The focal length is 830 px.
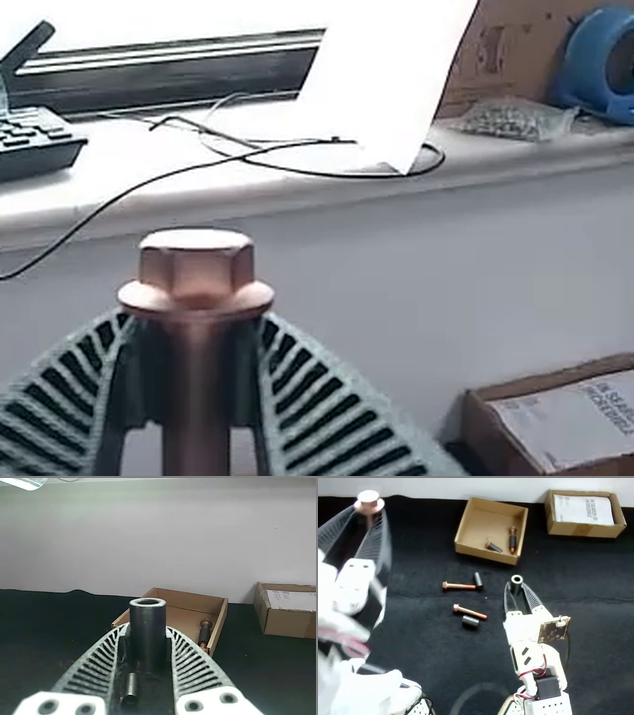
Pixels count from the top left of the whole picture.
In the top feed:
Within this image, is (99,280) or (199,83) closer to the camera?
(99,280)

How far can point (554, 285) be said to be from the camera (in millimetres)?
709

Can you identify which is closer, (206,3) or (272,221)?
(272,221)

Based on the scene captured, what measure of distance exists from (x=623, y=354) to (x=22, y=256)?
20.81 inches

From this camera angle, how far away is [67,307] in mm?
539

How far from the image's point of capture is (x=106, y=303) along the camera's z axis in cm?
54.8

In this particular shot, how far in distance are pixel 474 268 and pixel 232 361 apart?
0.56 m

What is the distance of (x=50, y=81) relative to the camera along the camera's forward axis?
2.398 ft

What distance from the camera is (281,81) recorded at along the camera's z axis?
0.81 meters

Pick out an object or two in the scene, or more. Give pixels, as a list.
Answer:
- keyboard [19, 139]

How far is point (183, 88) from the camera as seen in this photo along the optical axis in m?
0.78

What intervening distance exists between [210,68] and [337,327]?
29.7 centimetres

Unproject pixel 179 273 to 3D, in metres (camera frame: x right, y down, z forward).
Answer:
(-0.021, 0.005, 0.125)

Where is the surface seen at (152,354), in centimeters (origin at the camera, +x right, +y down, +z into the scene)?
(-2.5, 1.7, 12.4)

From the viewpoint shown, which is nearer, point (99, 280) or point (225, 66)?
point (99, 280)

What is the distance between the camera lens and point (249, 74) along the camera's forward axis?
80.1 cm

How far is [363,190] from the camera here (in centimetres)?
61.2

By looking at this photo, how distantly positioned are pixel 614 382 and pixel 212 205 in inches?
17.43
